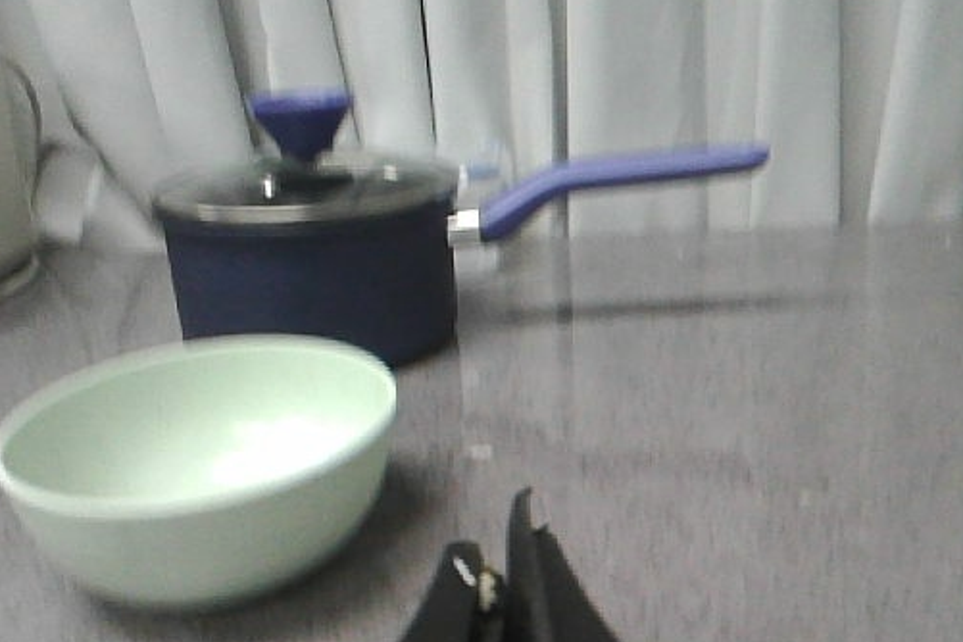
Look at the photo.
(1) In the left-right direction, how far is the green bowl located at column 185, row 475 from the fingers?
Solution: It's 4.9 inches to the left.
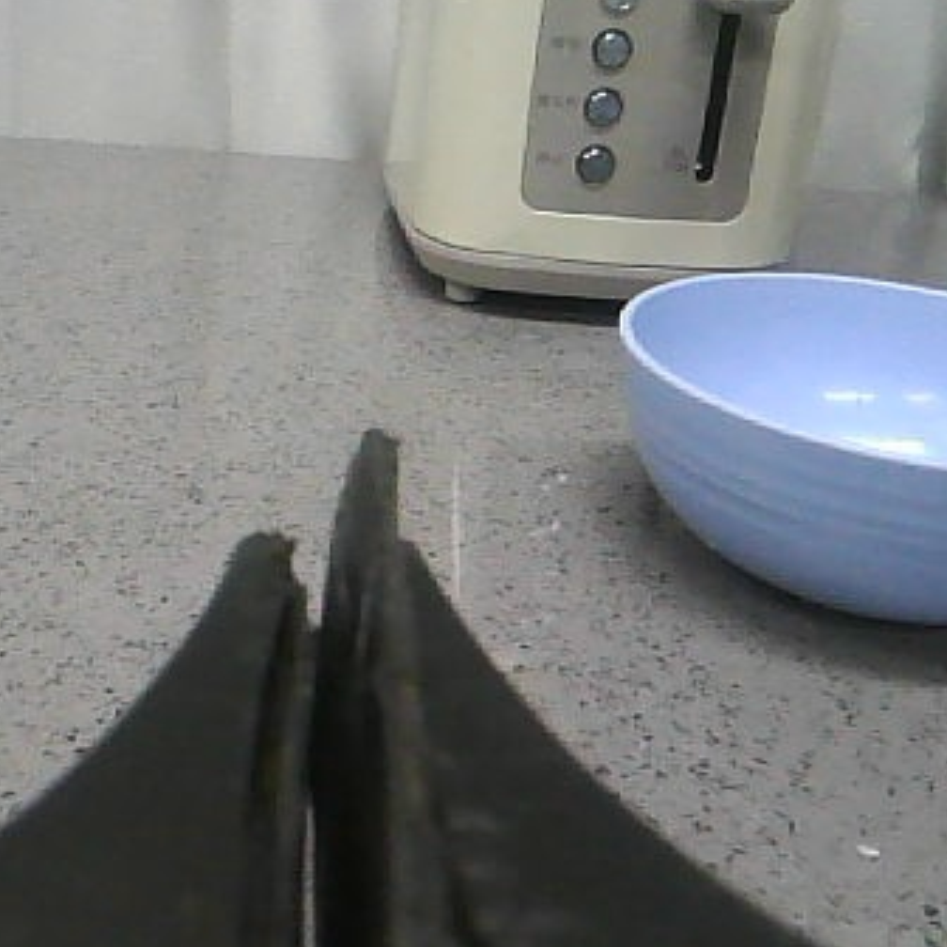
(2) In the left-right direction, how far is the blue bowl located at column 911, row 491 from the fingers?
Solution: It's 4.7 inches to the right.
